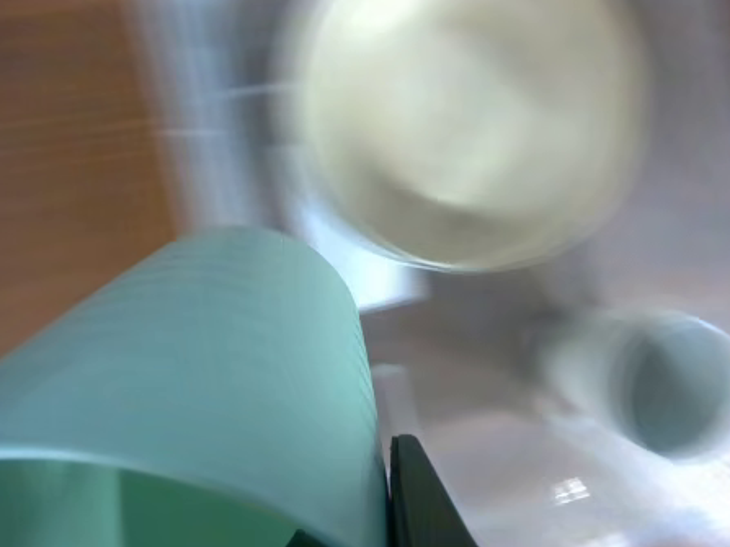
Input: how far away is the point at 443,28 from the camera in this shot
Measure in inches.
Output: Roughly 13.8 inches.
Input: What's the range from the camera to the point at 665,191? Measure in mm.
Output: Roughly 397 millimeters.
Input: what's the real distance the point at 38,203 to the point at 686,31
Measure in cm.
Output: Roughly 49.1 centimeters.
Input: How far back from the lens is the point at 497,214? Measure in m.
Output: Roughly 0.349 meters.
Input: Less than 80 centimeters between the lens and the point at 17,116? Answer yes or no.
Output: Yes.
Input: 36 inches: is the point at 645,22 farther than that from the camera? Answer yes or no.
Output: No.
